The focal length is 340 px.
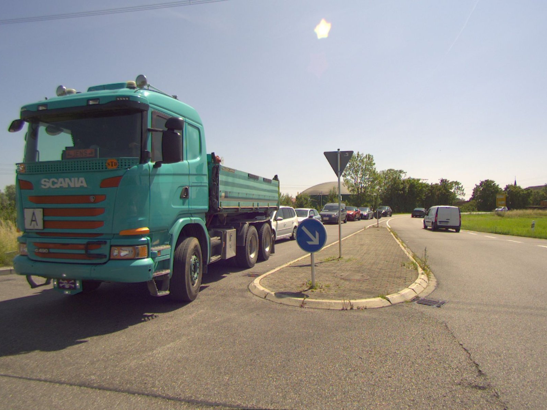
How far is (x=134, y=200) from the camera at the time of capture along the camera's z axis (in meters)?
4.51

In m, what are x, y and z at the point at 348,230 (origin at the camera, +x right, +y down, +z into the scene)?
(4.54, 1.50, 20.79)

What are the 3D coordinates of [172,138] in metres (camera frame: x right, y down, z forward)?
(-1.44, -0.91, 4.74)

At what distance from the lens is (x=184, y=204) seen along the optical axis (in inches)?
218

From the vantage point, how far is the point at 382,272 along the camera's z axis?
7.43 metres

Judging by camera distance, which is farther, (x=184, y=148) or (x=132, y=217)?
(x=184, y=148)

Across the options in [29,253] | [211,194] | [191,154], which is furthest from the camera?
[211,194]

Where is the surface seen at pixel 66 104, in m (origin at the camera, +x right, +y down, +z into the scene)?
(-2.90, -1.35, 4.61)

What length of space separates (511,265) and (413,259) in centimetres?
255

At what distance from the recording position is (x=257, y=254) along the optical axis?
32.5ft

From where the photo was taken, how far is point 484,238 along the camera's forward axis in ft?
53.8

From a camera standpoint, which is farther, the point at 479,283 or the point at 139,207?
the point at 479,283

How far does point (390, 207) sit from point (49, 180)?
69.8 m

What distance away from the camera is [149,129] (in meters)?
4.70

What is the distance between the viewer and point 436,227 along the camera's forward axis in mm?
24988

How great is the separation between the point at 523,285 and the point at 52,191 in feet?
28.2

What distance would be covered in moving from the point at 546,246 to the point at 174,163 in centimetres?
1467

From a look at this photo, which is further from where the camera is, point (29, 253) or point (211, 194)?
point (211, 194)

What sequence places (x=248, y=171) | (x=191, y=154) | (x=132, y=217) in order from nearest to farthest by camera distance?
(x=132, y=217) < (x=191, y=154) < (x=248, y=171)

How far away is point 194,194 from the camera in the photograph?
232 inches

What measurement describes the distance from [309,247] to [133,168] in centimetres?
331

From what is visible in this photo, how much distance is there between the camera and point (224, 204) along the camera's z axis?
23.0 feet

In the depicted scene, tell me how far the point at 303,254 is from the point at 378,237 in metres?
6.63
